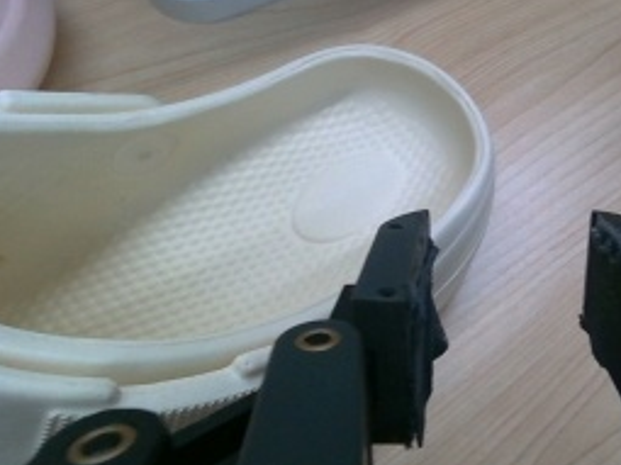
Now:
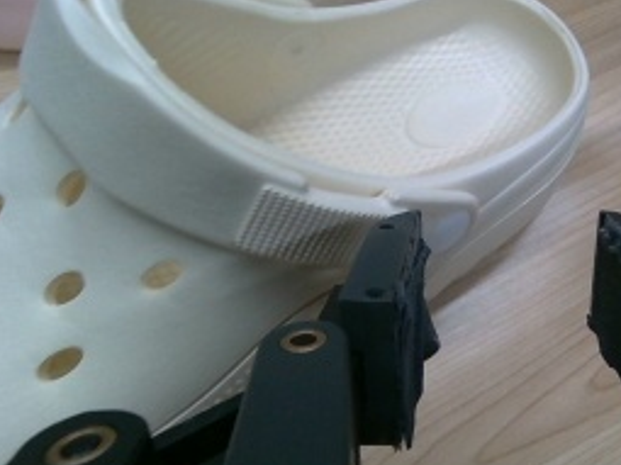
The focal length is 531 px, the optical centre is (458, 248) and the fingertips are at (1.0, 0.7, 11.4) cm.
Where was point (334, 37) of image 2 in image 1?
[191, 133]
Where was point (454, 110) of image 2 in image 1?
[347, 194]
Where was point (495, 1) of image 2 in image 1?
[382, 65]
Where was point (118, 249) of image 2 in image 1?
out of view
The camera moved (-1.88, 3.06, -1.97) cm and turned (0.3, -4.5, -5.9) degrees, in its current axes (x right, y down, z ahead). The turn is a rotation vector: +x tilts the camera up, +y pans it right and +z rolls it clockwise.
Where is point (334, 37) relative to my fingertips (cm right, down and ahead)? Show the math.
In image 1: (191, 133)
Lens distortion: small
Corrected for the turn = (191, 133) rotated by (-0.3, 4.5, 5.9) degrees = (254, 116)
Parallax in x = 254 - 334 = -80 px
Pixels from centre = 254 - 458 = -204 px
Depth = (focal length * move right - pixels from centre * move ahead) / parallax = (531 * (-1.88) - (-204) * (-1.97)) / (-80) = (-998.28 - 401.88) / (-80) = -1400.16 / (-80) = 17.5 cm
Right of the camera = (x - centre x) * depth / focal length = (334 - 458) * 17.5 / 531 = -4.1 cm
Down from the camera = (y - centre y) * depth / focal length = (37 - 248) * 17.5 / 531 = -7.0 cm
Offset = (right, down, depth) - fingertips = (-4.1, -7.0, 17.5) - (1.0, 0.7, 11.4) = (-5.1, -7.7, 6.1) cm
Is that point where the fingertips would close? no
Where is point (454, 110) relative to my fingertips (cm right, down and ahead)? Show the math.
In image 1: (347, 194)
Lens distortion: small
Corrected for the turn = (347, 194) rotated by (-0.3, 4.5, 5.9) degrees = (396, 189)
Parallax in y = 189 - 110 = 79 px
Pixels from centre = 189 - 248 = -59 px
Depth = (focal length * move down - pixels from centre * move ahead) / parallax = (531 * 3.06 - (-59) * (-1.97)) / 79 = (1624.86 - 116.23) / 79 = 1508.63 / 79 = 19.1 cm
Right of the camera = (x - centre x) * depth / focal length = (454 - 458) * 19.1 / 531 = -0.1 cm
Down from the camera = (y - centre y) * depth / focal length = (110 - 248) * 19.1 / 531 = -5.0 cm
Offset = (right, down, depth) - fingertips = (-0.1, -5.0, 19.1) - (1.0, 0.7, 11.4) = (-1.1, -5.7, 7.7) cm
Is that point where the fingertips would close? no
